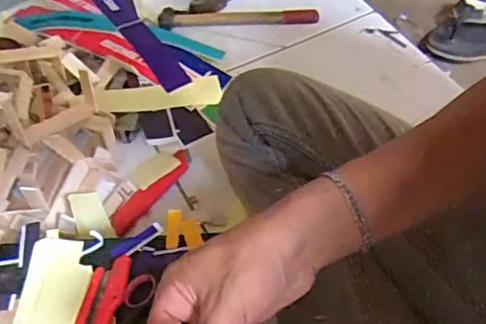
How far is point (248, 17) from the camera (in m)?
0.852
